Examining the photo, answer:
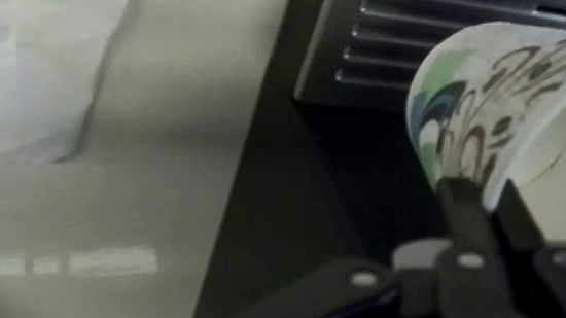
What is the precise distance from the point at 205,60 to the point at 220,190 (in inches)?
3.08

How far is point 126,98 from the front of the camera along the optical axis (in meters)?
0.34

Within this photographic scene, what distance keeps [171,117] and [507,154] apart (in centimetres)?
22.1

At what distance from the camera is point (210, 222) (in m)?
0.40

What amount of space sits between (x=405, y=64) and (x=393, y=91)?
1.3 cm

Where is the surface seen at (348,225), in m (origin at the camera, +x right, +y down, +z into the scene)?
(0.023, 0.023, 0.258)

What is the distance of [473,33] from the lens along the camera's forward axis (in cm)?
23.9

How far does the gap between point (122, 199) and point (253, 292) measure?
83mm

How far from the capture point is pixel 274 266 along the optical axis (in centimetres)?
31.7

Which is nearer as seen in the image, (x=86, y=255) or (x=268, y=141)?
(x=268, y=141)

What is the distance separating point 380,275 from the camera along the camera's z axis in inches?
4.75

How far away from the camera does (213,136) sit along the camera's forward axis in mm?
364

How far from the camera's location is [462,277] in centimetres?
12.0

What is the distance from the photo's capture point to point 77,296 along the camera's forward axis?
1.339ft

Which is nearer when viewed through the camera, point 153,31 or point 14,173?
point 153,31

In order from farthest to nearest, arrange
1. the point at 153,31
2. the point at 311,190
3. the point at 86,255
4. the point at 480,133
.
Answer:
the point at 86,255 → the point at 153,31 → the point at 311,190 → the point at 480,133

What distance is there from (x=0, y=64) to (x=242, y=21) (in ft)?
0.33

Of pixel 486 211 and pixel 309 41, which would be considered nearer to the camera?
pixel 486 211

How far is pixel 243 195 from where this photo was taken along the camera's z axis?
1.204ft

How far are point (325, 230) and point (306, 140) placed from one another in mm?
46

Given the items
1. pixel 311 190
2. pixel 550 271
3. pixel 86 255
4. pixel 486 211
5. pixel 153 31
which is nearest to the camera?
pixel 550 271

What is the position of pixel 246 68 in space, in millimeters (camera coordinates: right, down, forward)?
(-16, -41, 345)

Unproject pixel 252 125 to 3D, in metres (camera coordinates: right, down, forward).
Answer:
(-0.014, -0.016, 0.361)
